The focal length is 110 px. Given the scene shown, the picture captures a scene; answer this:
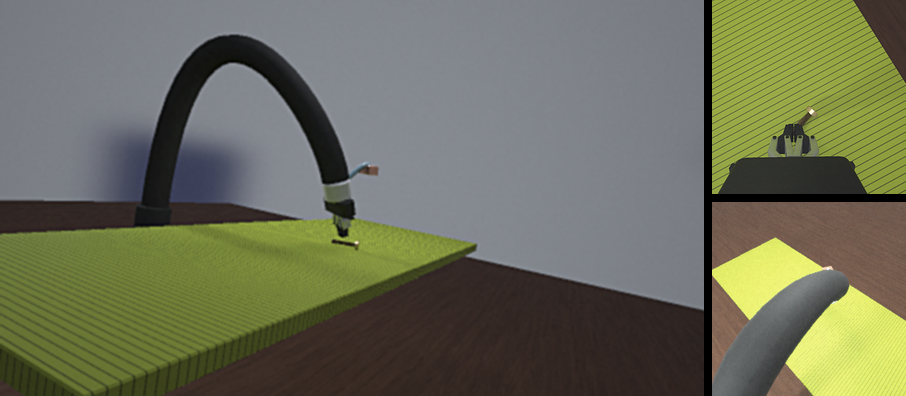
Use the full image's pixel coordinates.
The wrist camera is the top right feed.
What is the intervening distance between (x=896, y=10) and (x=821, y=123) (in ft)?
3.976

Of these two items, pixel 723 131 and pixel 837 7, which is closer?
pixel 723 131

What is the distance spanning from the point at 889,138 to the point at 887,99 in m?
0.068

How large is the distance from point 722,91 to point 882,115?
0.964 feet

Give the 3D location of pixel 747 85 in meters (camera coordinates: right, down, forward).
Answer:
(-0.115, -0.022, 0.186)

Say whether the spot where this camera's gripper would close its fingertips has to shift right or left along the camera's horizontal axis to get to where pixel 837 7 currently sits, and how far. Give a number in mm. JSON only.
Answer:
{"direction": "right", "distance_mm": 77}

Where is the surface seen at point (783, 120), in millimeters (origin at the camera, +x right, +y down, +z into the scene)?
(-48, 43, 187)

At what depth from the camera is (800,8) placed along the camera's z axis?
0.204 meters

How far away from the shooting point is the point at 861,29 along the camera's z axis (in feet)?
0.689

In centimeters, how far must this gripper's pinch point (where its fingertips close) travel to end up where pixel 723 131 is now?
13.5

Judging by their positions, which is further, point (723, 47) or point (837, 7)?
point (837, 7)

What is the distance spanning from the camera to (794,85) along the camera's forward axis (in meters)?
0.193

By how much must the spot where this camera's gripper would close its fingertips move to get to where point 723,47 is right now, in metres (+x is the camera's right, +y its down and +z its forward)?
(-0.142, -0.144, 0.028)

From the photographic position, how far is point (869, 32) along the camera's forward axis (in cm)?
21.1

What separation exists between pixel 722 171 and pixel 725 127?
7.7 cm

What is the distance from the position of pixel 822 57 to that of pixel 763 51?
0.112 meters

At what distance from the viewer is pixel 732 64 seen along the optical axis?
0.611 feet

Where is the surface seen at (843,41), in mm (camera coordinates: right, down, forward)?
(63, -104, 206)

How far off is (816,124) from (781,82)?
9.8 centimetres

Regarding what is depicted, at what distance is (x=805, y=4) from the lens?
205mm

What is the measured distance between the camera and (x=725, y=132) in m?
0.177

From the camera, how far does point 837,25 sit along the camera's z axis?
207 millimetres

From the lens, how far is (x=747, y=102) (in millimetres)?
184
